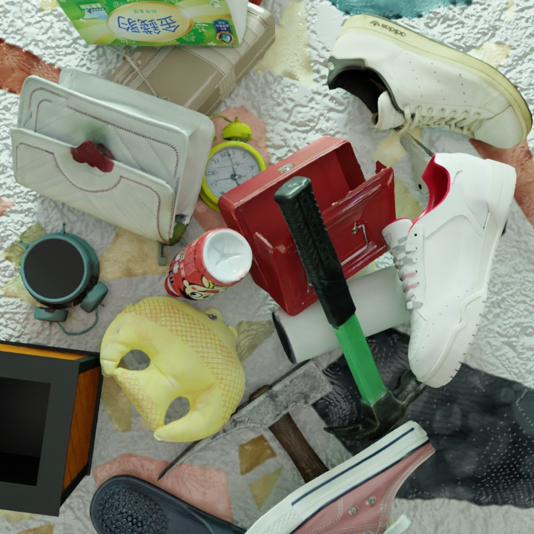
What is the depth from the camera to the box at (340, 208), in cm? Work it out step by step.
Opposite edges: (249, 271), (393, 185)
Actual size parallel to the image plane ≈ 18.2 cm
Size in pixels = sqrt((393 - 249)^2 + (271 - 185)^2) = 168 px
Focal length ≈ 680 px
Distance = focal length * actual size / size in pixels = 680 * 18.2 / 168 = 73.7 cm
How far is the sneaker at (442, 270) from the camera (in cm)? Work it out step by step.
Opposite edges: (477, 156), (418, 380)
Actual size parallel to the image plane ≈ 23.4 cm
Size in pixels = sqrt((477 - 418)^2 + (380 - 156)^2) = 232 px
Distance = focal length * actual size / size in pixels = 680 * 23.4 / 232 = 68.6 cm
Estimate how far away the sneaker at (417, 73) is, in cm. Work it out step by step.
Opposite edges: (330, 51), (527, 136)
Actual size parallel to the image plane ≈ 24.1 cm
Size in pixels = sqrt((527 - 330)^2 + (136 - 51)^2) = 215 px
Distance = focal length * actual size / size in pixels = 680 * 24.1 / 215 = 76.2 cm
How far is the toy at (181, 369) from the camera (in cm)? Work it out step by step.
Opposite edges: (101, 369), (244, 369)
Actual size parallel to the image plane ≈ 15.6 cm
Size in pixels = 244 - 101 = 143 px
Distance = focal length * actual size / size in pixels = 680 * 15.6 / 143 = 74.2 cm
